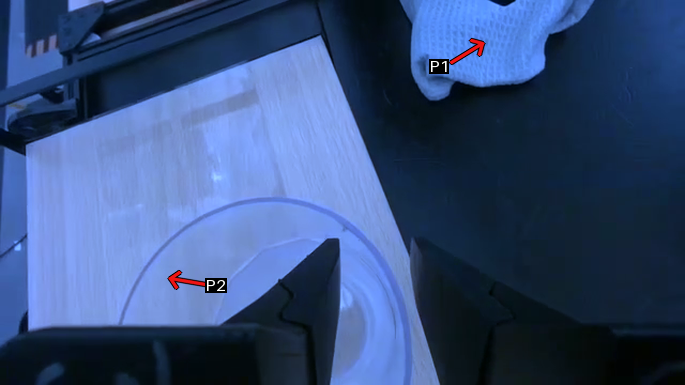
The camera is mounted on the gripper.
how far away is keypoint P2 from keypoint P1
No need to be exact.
32 cm
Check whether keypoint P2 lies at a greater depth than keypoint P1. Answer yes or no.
no
